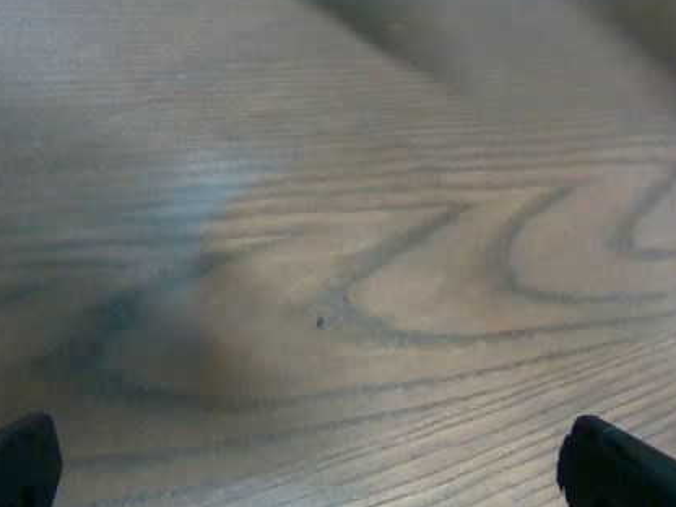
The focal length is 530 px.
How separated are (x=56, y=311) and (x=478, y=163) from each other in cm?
23.4

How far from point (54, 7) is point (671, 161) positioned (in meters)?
0.39

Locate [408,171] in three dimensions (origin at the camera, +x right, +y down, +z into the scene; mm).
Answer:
(38, -45, 291)

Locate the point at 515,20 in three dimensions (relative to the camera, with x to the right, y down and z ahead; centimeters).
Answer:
(12.4, -16.3, 37.6)

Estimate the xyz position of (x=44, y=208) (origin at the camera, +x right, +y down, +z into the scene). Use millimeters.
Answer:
(-123, -19, 214)

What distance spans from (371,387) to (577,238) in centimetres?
16.3

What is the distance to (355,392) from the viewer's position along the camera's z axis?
0.758 ft

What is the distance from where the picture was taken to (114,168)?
9.13 inches

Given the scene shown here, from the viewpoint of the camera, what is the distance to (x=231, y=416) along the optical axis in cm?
20.9

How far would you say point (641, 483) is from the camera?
7.6cm

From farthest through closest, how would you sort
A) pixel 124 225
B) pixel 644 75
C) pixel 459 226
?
pixel 644 75, pixel 459 226, pixel 124 225

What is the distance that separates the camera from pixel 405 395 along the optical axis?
0.783ft

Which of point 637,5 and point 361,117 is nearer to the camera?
point 361,117

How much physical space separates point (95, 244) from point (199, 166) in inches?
2.39

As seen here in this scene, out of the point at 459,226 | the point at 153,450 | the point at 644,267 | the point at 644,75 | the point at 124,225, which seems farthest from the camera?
the point at 644,75

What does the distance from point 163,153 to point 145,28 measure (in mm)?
75

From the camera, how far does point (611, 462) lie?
83 mm

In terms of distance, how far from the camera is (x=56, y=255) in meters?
0.21

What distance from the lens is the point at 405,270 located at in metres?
0.27

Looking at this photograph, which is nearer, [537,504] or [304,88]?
[537,504]

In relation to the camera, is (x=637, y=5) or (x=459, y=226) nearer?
(x=459, y=226)

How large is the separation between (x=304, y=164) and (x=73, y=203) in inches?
4.35

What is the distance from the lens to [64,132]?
0.23m
